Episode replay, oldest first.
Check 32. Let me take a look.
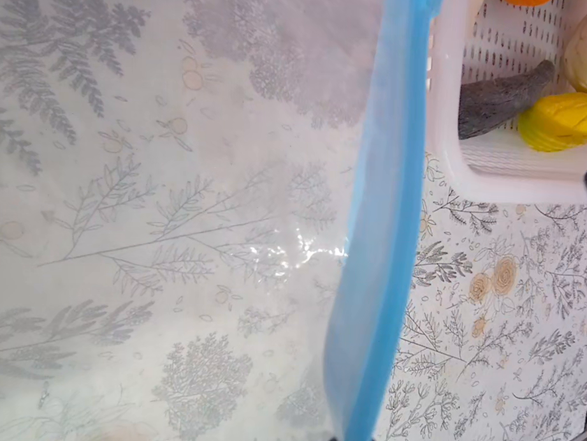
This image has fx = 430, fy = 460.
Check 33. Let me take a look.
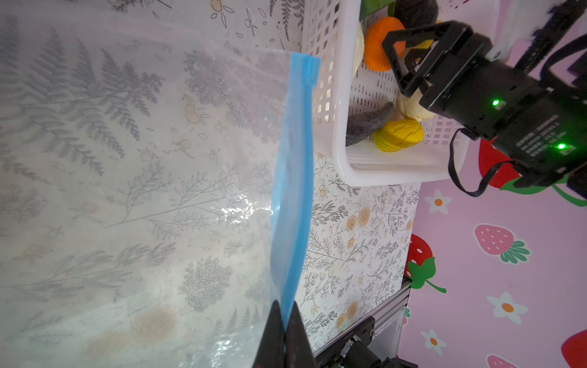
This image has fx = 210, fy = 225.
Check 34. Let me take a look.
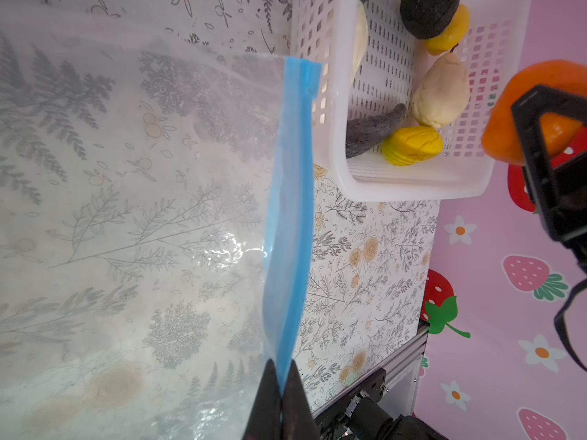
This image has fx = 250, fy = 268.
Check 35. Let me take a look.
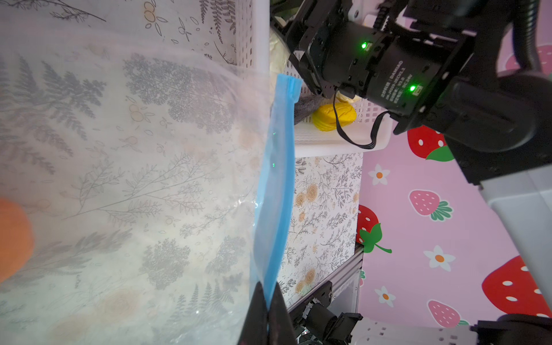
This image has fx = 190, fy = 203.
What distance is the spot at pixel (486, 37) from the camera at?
13.0 cm
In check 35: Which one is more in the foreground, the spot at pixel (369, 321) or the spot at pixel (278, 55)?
the spot at pixel (278, 55)
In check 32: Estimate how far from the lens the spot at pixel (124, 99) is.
22.8 cm
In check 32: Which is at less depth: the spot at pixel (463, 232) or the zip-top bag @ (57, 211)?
the zip-top bag @ (57, 211)
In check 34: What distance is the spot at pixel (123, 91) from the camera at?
17.0 cm
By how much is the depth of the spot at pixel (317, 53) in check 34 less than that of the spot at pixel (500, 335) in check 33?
29.8 cm
